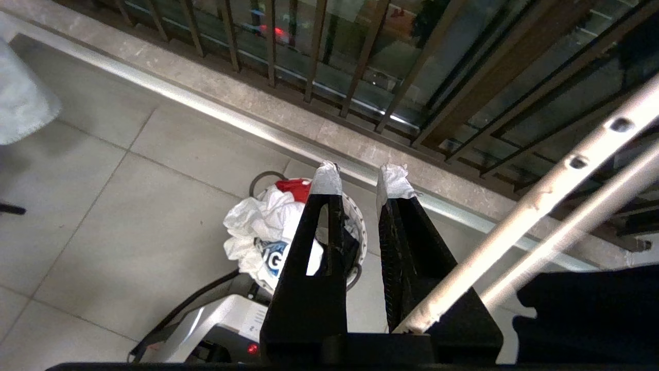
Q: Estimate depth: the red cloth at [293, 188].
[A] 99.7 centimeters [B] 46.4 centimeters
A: [A] 99.7 centimeters
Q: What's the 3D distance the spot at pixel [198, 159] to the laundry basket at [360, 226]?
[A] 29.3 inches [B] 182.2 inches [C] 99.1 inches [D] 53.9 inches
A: [A] 29.3 inches
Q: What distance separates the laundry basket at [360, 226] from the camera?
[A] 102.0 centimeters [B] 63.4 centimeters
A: [A] 102.0 centimeters
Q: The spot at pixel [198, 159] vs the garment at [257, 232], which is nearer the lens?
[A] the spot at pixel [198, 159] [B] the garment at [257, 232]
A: [B] the garment at [257, 232]
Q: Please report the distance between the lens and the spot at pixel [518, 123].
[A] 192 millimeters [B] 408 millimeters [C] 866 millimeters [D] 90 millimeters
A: [C] 866 millimeters
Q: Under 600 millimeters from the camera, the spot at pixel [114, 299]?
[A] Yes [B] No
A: [B] No
